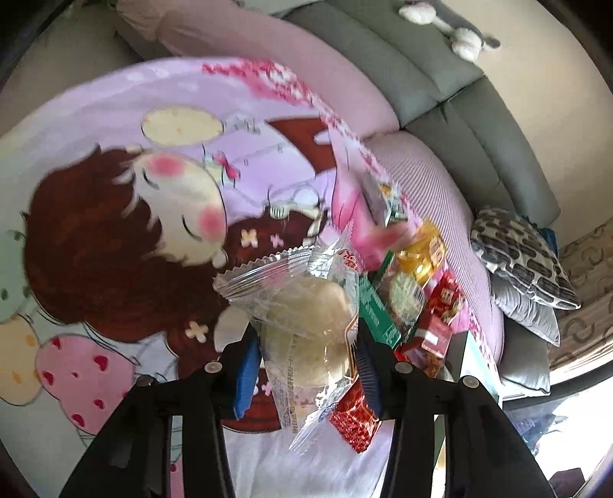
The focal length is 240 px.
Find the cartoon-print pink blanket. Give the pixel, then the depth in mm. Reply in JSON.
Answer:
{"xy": [114, 172], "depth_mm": 110}

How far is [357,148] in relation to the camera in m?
0.32

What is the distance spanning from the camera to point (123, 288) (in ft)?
0.34

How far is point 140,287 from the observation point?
111mm

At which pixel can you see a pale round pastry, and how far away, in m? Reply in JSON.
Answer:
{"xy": [306, 318], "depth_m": 0.098}

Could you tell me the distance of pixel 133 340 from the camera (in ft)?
0.33

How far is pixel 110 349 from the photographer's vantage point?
0.09 m

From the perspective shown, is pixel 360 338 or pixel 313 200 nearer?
pixel 360 338

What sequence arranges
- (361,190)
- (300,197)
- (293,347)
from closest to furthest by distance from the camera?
(293,347), (300,197), (361,190)

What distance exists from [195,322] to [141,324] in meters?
0.03

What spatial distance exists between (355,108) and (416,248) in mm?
408

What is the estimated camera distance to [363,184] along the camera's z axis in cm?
28.1

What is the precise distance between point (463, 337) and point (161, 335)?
14.08 inches

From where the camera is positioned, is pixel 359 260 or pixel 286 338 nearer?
pixel 286 338

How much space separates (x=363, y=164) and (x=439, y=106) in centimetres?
77.5

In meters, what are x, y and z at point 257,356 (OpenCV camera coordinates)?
(-0.022, 0.042, 0.099)

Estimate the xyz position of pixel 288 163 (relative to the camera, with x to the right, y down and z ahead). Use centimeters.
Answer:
(-1.6, -9.2, 20.4)

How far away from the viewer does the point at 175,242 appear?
0.13 metres

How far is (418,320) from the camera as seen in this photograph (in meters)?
0.23
